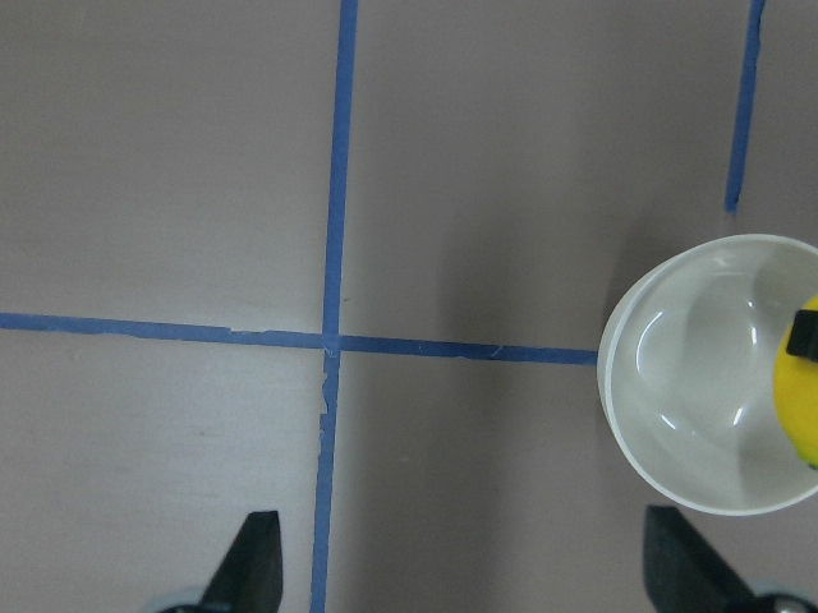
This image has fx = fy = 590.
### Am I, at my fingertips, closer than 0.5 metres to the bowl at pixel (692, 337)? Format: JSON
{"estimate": true}

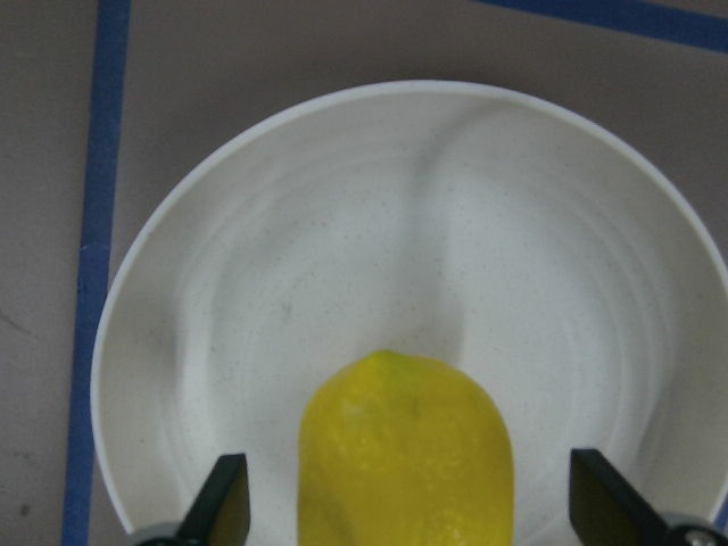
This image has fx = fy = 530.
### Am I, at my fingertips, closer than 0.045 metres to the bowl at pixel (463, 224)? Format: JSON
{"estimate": false}

